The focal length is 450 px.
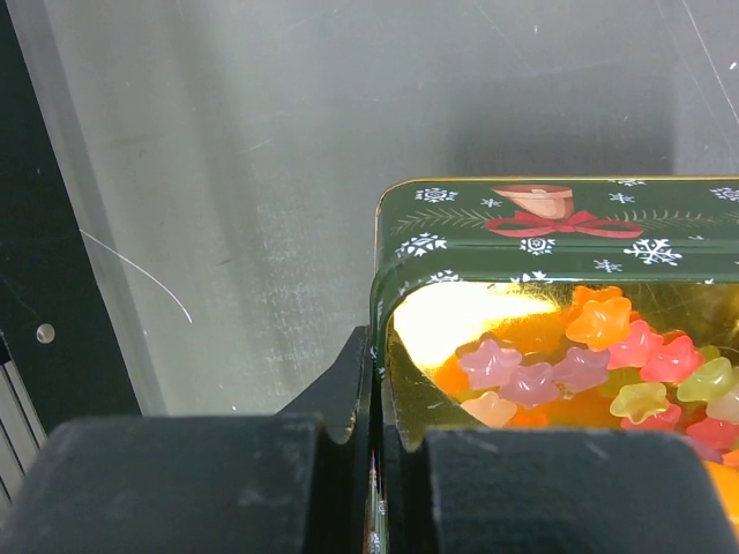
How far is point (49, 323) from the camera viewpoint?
0.183 m

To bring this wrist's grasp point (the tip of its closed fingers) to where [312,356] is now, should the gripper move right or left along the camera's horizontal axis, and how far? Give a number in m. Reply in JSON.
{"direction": "left", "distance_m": 0.035}

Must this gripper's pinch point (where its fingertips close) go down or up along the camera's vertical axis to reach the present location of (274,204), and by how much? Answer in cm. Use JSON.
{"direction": "up", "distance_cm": 5.5}

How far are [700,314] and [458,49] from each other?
0.145 meters

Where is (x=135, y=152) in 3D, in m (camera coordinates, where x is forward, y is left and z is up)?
(0.216, 0.116, 0.060)

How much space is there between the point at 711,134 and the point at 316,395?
22.0cm

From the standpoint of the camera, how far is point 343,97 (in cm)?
20.5

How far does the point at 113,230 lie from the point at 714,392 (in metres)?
0.276

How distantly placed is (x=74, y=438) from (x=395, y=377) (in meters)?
0.070

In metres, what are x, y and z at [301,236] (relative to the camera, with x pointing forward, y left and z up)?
(0.225, 0.037, 0.021)

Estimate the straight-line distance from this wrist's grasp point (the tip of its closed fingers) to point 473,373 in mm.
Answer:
44

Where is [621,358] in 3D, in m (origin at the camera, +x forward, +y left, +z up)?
(0.169, -0.093, -0.031)

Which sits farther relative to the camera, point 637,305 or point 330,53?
point 330,53

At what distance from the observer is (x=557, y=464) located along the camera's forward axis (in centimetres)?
3.2

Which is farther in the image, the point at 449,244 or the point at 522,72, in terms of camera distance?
the point at 522,72

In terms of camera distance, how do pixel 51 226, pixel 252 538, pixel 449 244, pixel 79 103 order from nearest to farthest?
pixel 252 538 < pixel 449 244 < pixel 51 226 < pixel 79 103

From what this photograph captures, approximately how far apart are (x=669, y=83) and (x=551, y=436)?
225 millimetres

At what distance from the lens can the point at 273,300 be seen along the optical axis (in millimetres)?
236

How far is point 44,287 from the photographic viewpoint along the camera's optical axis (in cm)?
18.2

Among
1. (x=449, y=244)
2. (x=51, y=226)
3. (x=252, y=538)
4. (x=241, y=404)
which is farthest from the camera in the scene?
(x=241, y=404)

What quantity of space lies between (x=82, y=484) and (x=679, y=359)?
0.636 ft

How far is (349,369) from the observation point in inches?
4.03

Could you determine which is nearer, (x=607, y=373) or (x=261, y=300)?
(x=607, y=373)

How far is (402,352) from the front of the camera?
114 millimetres

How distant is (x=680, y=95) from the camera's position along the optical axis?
19.9cm

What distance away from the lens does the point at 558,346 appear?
0.555 feet

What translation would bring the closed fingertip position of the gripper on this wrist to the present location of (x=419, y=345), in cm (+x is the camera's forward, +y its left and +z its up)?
(1.1, -1.5, -0.5)
